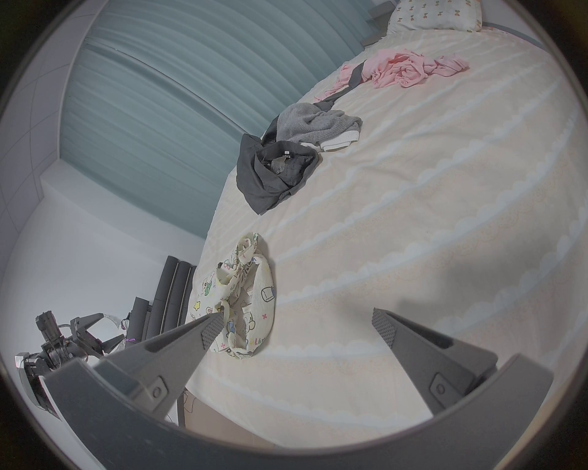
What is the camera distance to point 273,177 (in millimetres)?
335

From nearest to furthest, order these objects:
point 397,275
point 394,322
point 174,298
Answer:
point 394,322, point 397,275, point 174,298

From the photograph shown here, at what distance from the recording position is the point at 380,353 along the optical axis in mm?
115

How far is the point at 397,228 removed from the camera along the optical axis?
0.517ft

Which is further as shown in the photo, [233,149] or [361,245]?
[233,149]

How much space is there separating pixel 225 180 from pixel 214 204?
399mm

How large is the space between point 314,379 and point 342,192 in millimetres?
261

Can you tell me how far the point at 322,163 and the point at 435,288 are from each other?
0.296m

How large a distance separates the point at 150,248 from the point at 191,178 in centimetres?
105.7

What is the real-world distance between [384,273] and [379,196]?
0.327ft

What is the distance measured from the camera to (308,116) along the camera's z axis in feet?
1.085

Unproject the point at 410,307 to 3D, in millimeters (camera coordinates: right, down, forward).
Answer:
(107, 65, 117)

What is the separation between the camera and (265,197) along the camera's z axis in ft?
1.208

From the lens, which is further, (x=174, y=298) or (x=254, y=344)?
(x=174, y=298)

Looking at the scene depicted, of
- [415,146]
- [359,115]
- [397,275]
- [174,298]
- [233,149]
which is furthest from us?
[174,298]

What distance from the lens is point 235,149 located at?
138.5 cm

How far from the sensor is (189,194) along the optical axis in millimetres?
1671

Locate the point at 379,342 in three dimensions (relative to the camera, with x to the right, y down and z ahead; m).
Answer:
(0.081, 0.101, 0.121)

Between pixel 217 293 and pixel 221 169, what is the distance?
1.641m

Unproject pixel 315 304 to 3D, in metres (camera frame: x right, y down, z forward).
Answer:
(0.028, 0.088, 0.192)

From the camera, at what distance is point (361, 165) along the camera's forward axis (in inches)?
9.14

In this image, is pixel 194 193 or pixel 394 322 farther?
pixel 194 193

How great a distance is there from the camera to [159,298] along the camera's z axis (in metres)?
1.404
